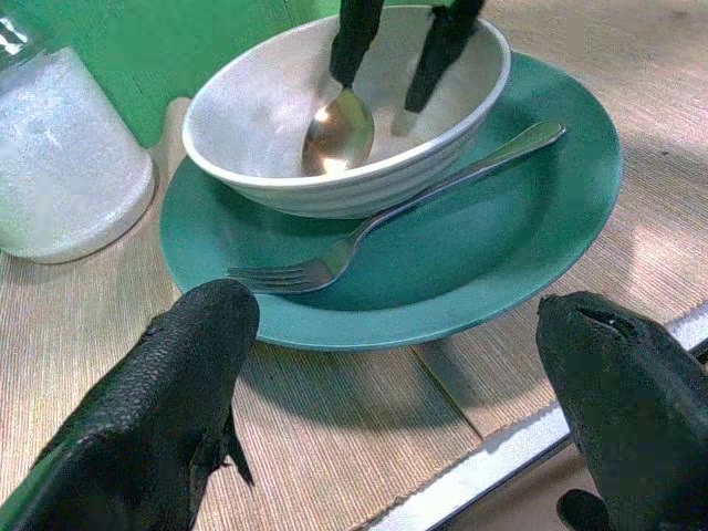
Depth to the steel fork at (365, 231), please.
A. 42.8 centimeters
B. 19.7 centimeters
B
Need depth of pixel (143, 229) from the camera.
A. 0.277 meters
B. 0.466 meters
A
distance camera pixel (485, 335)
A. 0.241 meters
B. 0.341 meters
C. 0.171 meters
C
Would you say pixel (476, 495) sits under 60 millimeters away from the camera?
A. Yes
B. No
B
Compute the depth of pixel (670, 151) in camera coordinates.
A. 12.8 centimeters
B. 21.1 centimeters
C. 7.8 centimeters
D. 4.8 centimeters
B
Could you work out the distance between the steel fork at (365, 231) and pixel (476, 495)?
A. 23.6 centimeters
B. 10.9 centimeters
B
